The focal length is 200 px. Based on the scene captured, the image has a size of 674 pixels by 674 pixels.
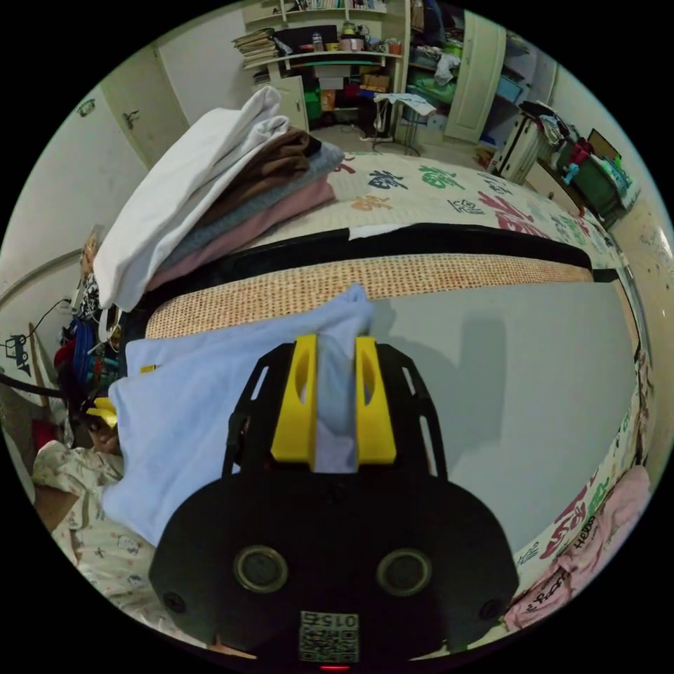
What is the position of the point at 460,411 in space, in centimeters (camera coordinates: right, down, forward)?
(20.6, 11.3, 27.4)

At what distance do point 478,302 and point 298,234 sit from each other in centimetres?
40.1

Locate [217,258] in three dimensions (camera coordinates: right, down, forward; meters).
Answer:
(-0.273, -0.194, 0.388)

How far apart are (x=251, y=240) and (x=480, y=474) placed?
66.0 cm

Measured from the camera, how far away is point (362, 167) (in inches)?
18.86

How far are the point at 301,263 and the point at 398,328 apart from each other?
23.0 centimetres

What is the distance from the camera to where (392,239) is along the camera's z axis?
1.227 ft

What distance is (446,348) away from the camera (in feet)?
1.003

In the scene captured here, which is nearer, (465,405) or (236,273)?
(465,405)

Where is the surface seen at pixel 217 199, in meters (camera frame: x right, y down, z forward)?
(-0.217, -0.263, 0.272)

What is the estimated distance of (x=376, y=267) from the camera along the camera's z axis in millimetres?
355

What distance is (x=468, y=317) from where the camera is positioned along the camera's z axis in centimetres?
31.9

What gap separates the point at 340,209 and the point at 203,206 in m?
0.300

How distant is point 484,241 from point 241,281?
0.567 metres

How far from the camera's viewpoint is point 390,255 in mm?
373

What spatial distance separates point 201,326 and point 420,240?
0.484m

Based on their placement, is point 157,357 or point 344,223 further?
point 344,223

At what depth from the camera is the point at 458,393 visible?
0.283 meters

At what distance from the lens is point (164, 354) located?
0.949 feet

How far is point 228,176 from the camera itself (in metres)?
0.235
